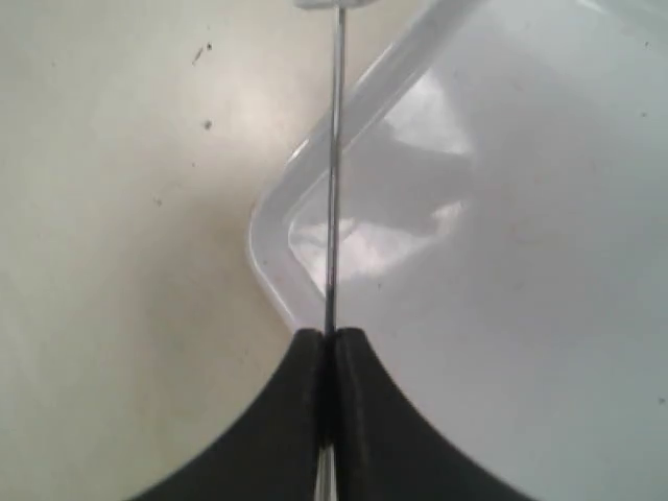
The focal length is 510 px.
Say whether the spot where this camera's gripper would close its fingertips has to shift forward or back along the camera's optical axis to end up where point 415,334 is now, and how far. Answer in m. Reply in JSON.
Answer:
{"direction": "forward", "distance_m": 0.089}

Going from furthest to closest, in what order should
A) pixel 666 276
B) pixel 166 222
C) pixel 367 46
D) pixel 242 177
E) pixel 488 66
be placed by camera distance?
pixel 166 222, pixel 242 177, pixel 367 46, pixel 488 66, pixel 666 276

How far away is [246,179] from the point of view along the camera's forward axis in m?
0.27

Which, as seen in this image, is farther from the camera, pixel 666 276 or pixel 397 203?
pixel 397 203

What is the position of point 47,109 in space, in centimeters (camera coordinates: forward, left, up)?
(38.3, 21.0, 8.8)

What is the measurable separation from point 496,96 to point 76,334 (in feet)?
0.89

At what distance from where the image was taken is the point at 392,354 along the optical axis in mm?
211

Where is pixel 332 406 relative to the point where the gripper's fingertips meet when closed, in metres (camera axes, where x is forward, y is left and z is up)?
(-0.015, -0.001, -0.004)

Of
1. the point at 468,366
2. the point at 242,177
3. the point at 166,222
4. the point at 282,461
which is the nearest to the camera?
the point at 282,461

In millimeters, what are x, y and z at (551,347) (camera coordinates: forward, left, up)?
(184, -78, -42)

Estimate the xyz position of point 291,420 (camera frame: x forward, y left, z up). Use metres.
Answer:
(0.079, 0.006, -0.029)

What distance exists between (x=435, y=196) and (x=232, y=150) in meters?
0.12

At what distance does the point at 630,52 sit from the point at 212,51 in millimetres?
220

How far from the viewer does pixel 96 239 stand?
0.32 metres

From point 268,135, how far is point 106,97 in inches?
5.74

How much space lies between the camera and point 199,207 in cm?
28.6

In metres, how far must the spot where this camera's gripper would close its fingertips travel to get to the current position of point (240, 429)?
0.05

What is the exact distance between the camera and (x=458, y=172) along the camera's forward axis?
215 millimetres

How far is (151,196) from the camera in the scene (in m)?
0.31

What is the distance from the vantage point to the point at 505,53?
217 mm

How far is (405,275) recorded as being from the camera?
216 mm

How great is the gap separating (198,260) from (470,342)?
151 millimetres

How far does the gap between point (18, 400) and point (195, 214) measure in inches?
6.71

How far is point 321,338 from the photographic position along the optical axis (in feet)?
0.36

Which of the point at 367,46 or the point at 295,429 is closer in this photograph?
the point at 295,429

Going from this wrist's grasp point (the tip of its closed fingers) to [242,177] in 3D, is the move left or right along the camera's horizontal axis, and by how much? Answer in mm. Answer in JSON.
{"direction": "left", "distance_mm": 48}
